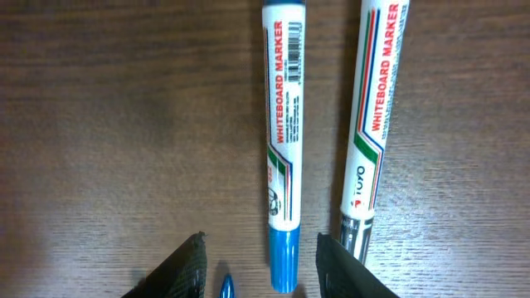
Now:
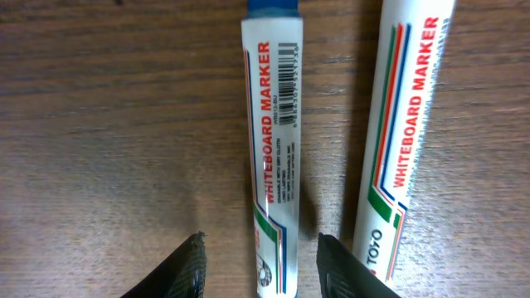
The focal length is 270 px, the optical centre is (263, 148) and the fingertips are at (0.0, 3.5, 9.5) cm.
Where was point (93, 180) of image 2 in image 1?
[141, 133]
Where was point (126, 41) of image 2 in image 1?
[176, 23]
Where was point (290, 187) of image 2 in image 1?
[296, 130]
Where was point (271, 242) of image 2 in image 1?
[281, 175]
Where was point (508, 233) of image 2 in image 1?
[466, 178]
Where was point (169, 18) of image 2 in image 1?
[209, 5]
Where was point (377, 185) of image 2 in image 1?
[360, 130]
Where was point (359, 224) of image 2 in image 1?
[348, 164]
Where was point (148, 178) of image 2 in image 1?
[185, 130]
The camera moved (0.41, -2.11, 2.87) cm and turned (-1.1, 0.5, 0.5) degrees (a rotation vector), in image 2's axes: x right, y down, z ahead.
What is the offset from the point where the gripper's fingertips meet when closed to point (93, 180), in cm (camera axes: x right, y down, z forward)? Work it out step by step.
Match in image 1: (141, 133)
Lens distortion: small
Without the rotation = (141, 133) rotated by (1.1, -0.5, -0.5) degrees = (138, 129)
Parallax in y = 129 - 180 = -51 px
Pixels from centre = 129 - 148 = -19 px
Depth = (focal length * move down - pixels from centre * move ahead) / parallax = (270 * (-2.11) - (-19) * 2.87) / (-51) = (-569.7 - (-54.53)) / (-51) = -515.17 / (-51) = 10.1 cm
Right of the camera = (x - centre x) * depth / focal length = (93 - 263) * 10.1 / 270 = -6.4 cm
Down from the camera = (y - centre y) * depth / focal length = (180 - 148) * 10.1 / 270 = 1.2 cm
From the fingertips = (right, down, depth) - fingertips = (-6.4, 1.2, 10.1) - (0.0, 3.5, 9.5) = (-6.4, -2.3, 0.6) cm
Between the fingers? no
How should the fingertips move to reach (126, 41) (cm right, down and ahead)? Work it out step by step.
Match in image 1: (176, 23)
Lens distortion: small
Without the rotation = (176, 23) rotated by (1.1, -0.5, -0.5) degrees = (171, 17)
Parallax in x = 171 - 126 = 45 px
Pixels from centre = 171 - 263 = -92 px
Depth = (focal length * move right - pixels from centre * move ahead) / parallax = (270 * 0.41 - (-92) * 2.87) / 45 = (110.7 - (-264.04)) / 45 = 374.74 / 45 = 8.3 cm
Right of the camera = (x - centre x) * depth / focal length = (126 - 263) * 8.3 / 270 = -4.2 cm
Down from the camera = (y - centre y) * depth / focal length = (41 - 148) * 8.3 / 270 = -3.3 cm
From the fingertips = (right, down, depth) - fingertips = (-4.2, -3.3, 8.3) - (0.0, 3.5, 9.5) = (-4.2, -6.8, -1.2) cm
Between the fingers? no
